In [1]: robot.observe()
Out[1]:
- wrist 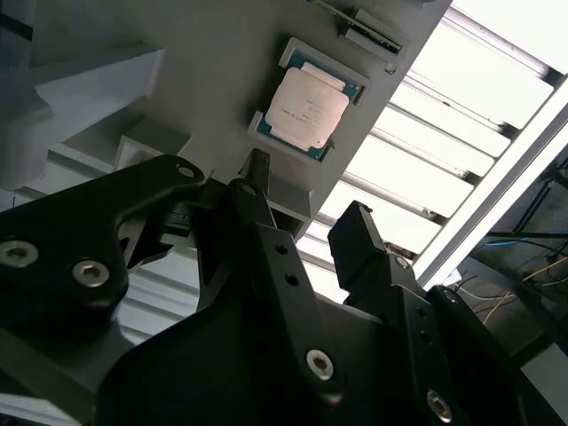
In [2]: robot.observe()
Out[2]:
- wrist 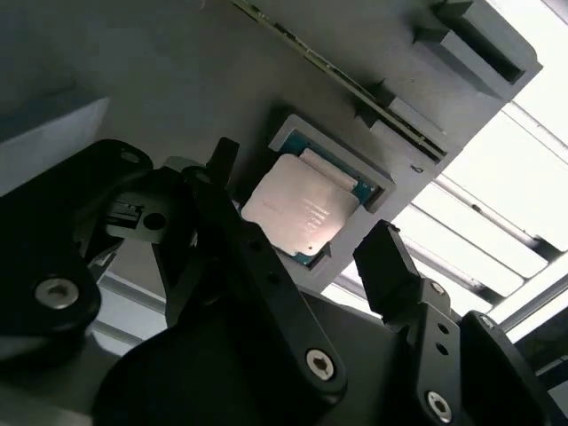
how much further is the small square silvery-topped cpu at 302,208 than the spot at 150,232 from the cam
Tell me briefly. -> Something like 2.4 inches.
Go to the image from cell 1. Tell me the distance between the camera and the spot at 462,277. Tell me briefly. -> Looks like 52.3 inches.
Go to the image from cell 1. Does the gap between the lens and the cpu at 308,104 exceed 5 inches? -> yes
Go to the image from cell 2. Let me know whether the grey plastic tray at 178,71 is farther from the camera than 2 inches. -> yes
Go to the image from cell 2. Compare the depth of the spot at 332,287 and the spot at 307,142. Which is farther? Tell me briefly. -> The spot at 332,287 is further away.
